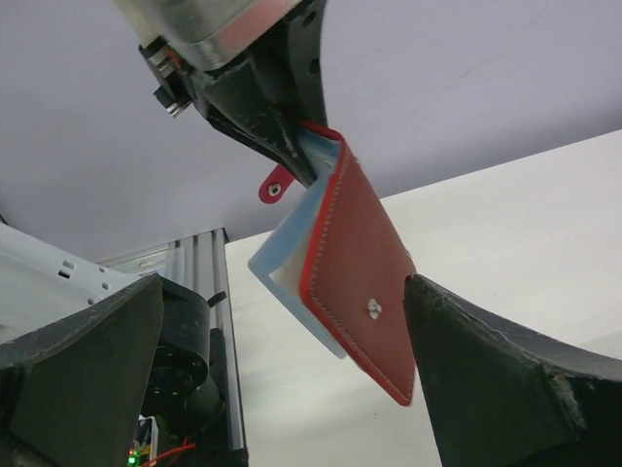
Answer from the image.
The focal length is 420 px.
How much larger is the depth of point column 431, row 213 than that of point column 401, row 370? 40.7 centimeters
Say the depth of point column 304, row 140. 21.2 centimeters
If I drew a straight line from point column 344, row 334 to point column 515, row 247, how long would it be? 43.2 centimeters
